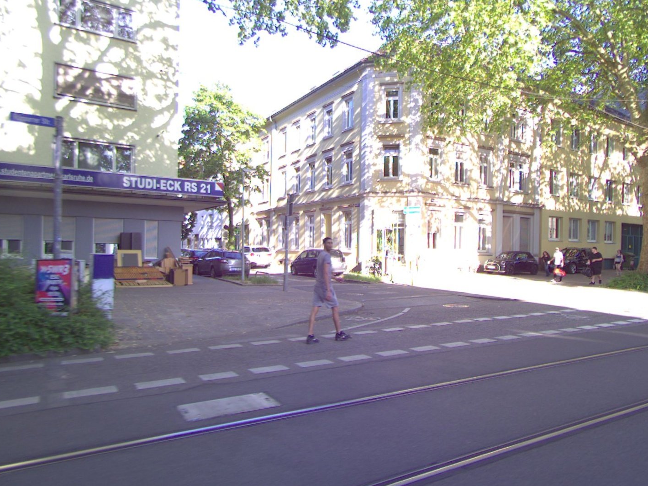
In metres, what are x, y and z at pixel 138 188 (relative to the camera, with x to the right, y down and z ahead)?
(-7.34, -2.07, 17.88)

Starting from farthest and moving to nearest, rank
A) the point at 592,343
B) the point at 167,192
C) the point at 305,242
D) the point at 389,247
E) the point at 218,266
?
the point at 305,242 → the point at 389,247 → the point at 218,266 → the point at 167,192 → the point at 592,343

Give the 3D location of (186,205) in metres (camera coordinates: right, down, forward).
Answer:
(-6.13, -1.59, 20.11)

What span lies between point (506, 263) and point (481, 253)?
2.63 meters

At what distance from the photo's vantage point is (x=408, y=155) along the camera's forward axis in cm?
2742

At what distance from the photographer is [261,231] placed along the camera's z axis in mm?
41712

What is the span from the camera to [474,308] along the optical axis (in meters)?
12.7

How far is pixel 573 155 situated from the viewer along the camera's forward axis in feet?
118

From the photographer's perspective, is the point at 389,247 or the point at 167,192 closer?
the point at 167,192

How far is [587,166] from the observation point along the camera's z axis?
36.9 m

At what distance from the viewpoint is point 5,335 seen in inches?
252

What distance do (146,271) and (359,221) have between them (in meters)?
14.1

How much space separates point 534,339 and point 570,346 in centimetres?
71

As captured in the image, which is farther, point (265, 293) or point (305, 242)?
point (305, 242)

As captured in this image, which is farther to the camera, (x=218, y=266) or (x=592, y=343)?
(x=218, y=266)

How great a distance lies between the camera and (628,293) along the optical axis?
17331mm

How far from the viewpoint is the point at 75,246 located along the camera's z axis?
1797cm

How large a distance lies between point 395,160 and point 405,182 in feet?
4.80

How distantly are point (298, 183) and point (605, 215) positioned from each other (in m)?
26.3

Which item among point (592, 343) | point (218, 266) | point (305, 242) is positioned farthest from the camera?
point (305, 242)

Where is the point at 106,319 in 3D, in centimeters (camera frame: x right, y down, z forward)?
(-441, 148, 912)

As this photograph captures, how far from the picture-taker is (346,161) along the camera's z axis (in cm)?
3002

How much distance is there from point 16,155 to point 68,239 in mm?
3494
